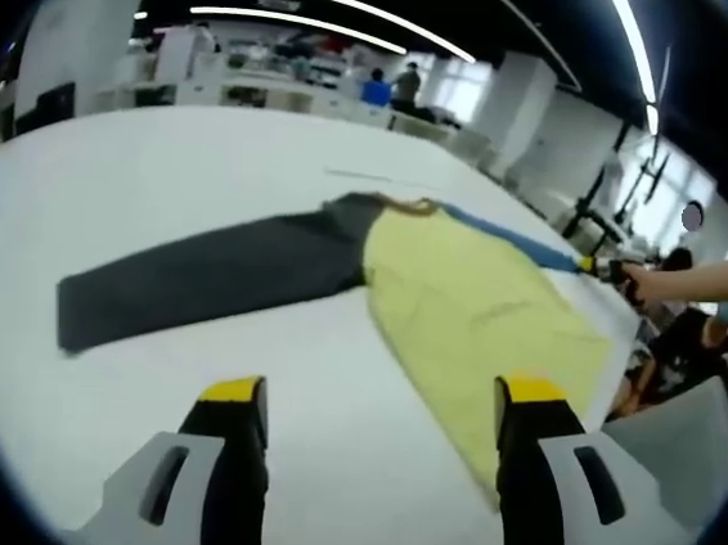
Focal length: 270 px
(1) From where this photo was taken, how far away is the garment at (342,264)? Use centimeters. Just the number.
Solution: 28.3
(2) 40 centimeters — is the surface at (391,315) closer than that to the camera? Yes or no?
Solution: yes
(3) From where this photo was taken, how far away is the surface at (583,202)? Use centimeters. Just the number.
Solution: 79.6
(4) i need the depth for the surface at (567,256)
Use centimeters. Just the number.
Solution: 58.3
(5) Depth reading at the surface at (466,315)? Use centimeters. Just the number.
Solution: 27.6
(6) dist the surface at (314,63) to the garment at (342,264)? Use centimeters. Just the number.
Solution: 607.9
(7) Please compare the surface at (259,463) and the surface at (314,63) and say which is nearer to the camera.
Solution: surface at (259,463)
